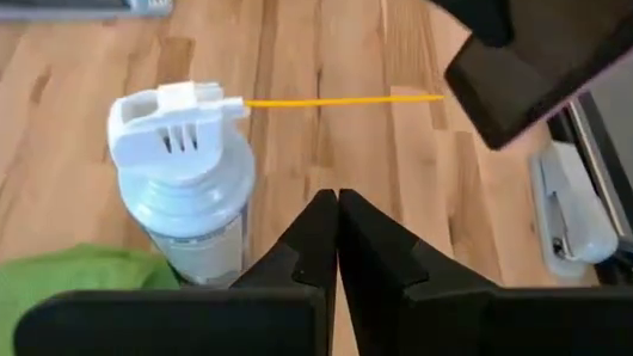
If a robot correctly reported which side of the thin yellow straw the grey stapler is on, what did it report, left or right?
right
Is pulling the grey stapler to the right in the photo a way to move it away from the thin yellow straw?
yes
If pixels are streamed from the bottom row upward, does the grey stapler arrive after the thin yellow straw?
no
